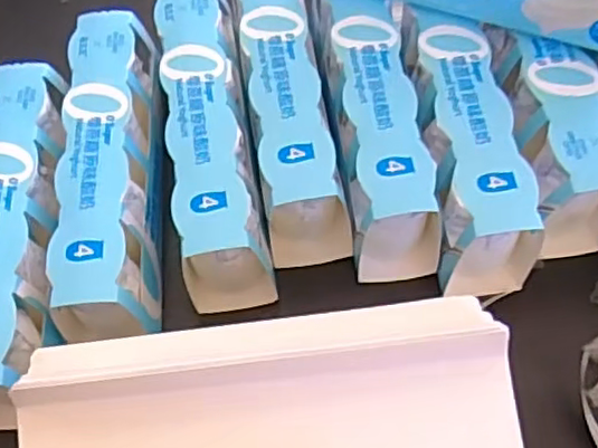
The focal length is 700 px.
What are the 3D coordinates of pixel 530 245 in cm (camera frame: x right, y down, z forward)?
(16.6, 1.6, 51.8)

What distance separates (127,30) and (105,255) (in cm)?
20.8

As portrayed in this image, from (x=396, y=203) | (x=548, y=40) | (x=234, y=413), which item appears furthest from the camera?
(x=548, y=40)

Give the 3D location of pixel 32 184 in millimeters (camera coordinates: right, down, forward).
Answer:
(-194, -29, 501)

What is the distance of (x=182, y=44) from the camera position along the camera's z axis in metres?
0.563

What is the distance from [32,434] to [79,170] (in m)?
0.201

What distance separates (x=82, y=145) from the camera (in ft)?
1.677

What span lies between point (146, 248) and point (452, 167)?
0.230 m

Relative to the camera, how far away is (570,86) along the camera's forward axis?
53.1 centimetres

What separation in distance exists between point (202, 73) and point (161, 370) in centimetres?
25.6

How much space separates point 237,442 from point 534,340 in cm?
26.5

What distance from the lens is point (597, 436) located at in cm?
49.1

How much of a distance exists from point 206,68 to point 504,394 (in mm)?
324

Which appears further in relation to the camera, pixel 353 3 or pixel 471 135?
pixel 353 3

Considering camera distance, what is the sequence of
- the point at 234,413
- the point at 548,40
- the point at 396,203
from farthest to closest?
1. the point at 548,40
2. the point at 396,203
3. the point at 234,413

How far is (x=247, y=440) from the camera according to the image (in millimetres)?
375

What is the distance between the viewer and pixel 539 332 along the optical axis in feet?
1.765

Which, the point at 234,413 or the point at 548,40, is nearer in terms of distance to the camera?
the point at 234,413

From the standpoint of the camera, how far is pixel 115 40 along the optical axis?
1.853 ft

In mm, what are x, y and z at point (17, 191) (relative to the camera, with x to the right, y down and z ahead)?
(-202, -23, 491)

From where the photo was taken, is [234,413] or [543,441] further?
[543,441]

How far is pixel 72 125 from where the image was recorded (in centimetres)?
52.4

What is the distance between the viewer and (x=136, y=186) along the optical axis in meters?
0.522
